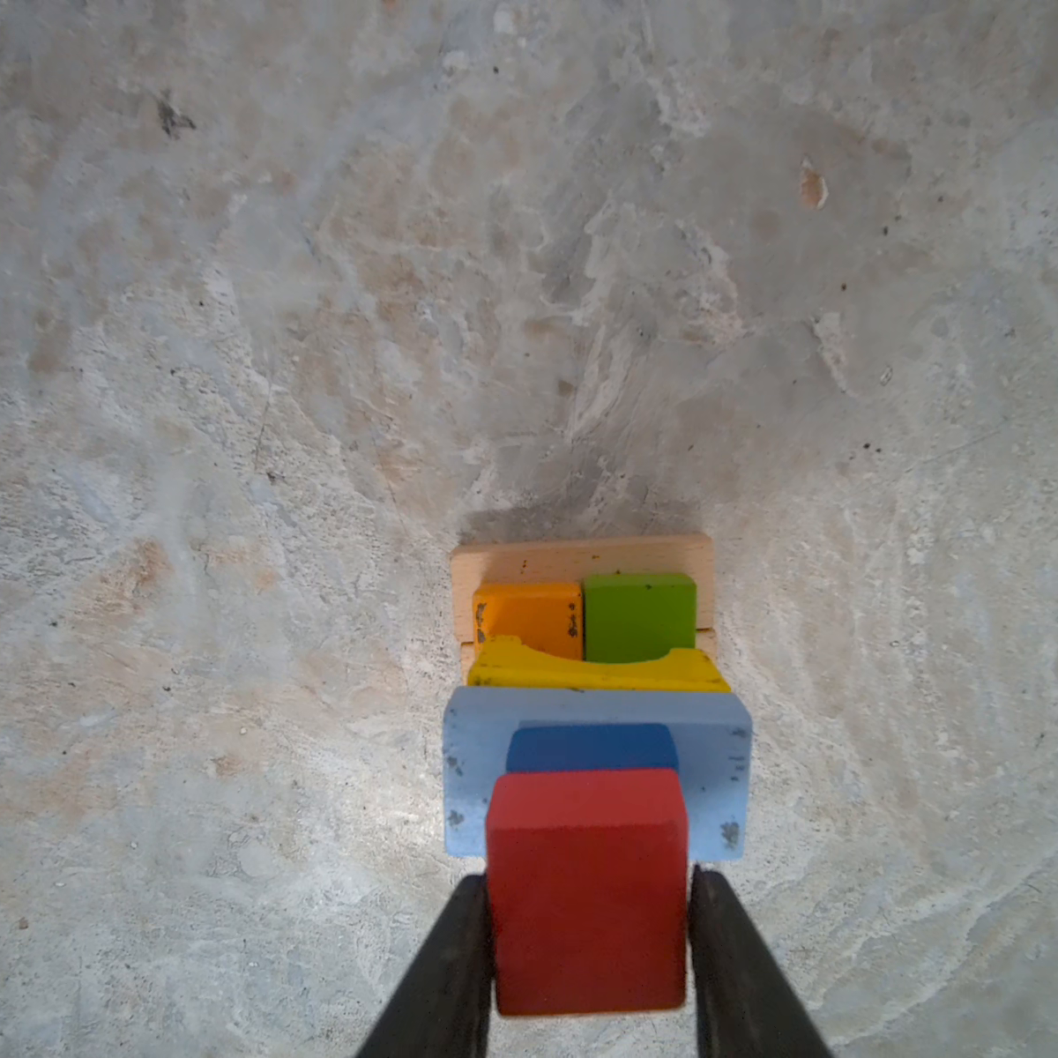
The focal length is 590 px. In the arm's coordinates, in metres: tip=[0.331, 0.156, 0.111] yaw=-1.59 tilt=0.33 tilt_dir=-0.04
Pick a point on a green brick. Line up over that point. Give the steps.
Green brick: pixel (642, 607)
Where the gripper would land: (584, 911)
Gap right in the picture ~ 0.016 m
Gap up in the picture ~ 0.032 m
Picture right, in the arm's axes = (cos(yaw), sin(yaw)) = (cos(-1.59), sin(-1.59)) = (-0.019, -1.000)
Picture up, in the arm's axes = (-sin(yaw), cos(yaw)) = (1.000, -0.019)
Move = gap right * picture right + gap up * picture up = 0.016 * (-0.019, -1.000) + 0.032 * (1.000, -0.019) = (0.032, -0.017) m
New position = tip + move = (0.331, 0.156) + (0.032, -0.017) = (0.363, 0.139) m
Length of the move = sqrt(0.032**2 + (-0.017)**2) = 0.036 m
Lined up before moving (within 0.02 m)? 0.036 >= 0.02, so no
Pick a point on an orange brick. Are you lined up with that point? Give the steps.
Orange brick: pixel (530, 611)
Where the gripper would land: (584, 911)
Gap right in the picture ~ -0.014 m
Gap up in the picture ~ 0.032 m
Picture right, in the arm's axes = (cos(yaw), sin(yaw)) = (cos(-1.59), sin(-1.59)) = (-0.019, -1.000)
Picture up, in the arm's axes = (-sin(yaw), cos(yaw)) = (1.000, -0.019)
Move = gap right * picture right + gap up * picture up = -0.014 * (-0.019, -1.000) + 0.032 * (1.000, -0.019) = (0.032, 0.013) m
New position = tip + move = (0.331, 0.156) + (0.032, 0.013) = (0.363, 0.169) m
Length of the move = sqrt(0.032**2 + 0.013**2) = 0.035 m
Lined up (within 0.02 m)? 0.035 >= 0.02, so no
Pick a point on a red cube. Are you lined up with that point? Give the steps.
Red cube: pixel (583, 831)
Where the gripper would land: (584, 911)
Gap right in the picture ~ 0.000 m
Gap up in the picture ~ 0.016 m
Picture right, in the arm's axes = (cos(yaw), sin(yaw)) = (cos(-1.59), sin(-1.59)) = (-0.019, -1.000)
Picture up, in the arm's axes = (-sin(yaw), cos(yaw)) = (1.000, -0.019)
Move = gap right * picture right + gap up * picture up = 0.000 * (-0.019, -1.000) + 0.016 * (1.000, -0.019) = (0.016, 0.000) m
New position = tip + move = (0.331, 0.156) + (0.016, 0.000) = (0.347, 0.156) m
Length of the move = sqrt(0.016**2 + 0.000**2) = 0.016 m
Lined up (within 0.02 m)? 0.016 < 0.02, so yes
